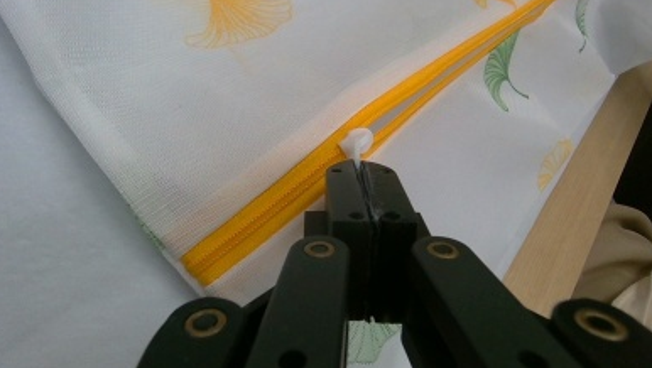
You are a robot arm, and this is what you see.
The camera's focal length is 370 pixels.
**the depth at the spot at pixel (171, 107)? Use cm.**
Its depth is about 10.8 centimeters.

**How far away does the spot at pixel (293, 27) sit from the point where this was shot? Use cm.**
Depth: 15.6 centimeters.

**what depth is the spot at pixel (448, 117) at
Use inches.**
7.7 inches or so.

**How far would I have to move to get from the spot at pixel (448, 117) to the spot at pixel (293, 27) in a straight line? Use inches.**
~3.7 inches

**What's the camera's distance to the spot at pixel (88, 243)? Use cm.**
It's roughly 11.2 centimeters from the lens.

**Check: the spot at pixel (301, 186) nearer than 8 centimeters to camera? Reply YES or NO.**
NO.

